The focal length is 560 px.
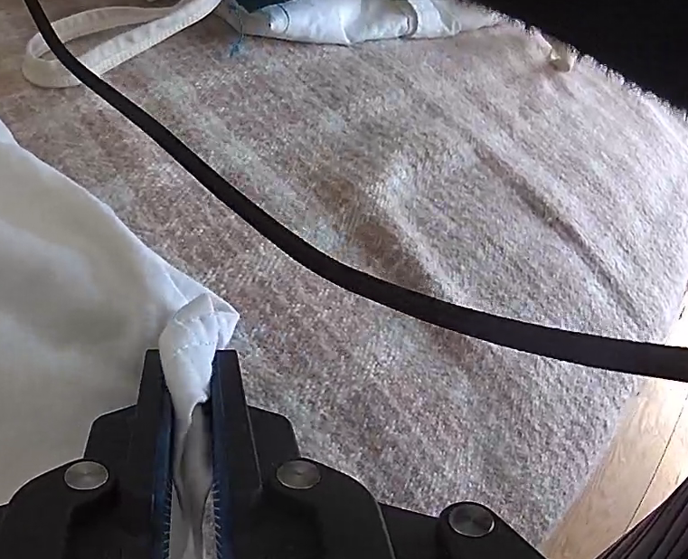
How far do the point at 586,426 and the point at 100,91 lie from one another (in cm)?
18.8

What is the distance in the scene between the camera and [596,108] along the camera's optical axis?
314 mm

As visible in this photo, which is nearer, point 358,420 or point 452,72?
point 358,420

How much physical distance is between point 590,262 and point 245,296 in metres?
0.145

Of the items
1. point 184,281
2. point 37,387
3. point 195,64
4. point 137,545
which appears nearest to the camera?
point 137,545

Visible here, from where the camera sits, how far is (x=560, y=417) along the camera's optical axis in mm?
157

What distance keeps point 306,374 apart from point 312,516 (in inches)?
2.42

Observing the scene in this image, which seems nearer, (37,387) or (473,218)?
(37,387)

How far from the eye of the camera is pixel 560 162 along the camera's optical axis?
0.813 feet

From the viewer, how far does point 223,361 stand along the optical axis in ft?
0.359

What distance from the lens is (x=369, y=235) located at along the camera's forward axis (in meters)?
0.167

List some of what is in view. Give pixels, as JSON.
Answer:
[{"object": "black cable", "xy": [301, 251]}]

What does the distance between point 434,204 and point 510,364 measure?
0.201ft

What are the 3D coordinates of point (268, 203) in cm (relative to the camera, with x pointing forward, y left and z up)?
(16.0, 2.2, 2.2)

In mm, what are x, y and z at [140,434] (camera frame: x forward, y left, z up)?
(83, 31, -26)

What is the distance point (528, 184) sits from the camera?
220mm

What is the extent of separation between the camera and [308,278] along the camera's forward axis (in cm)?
14.9

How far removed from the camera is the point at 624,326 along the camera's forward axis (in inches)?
7.76
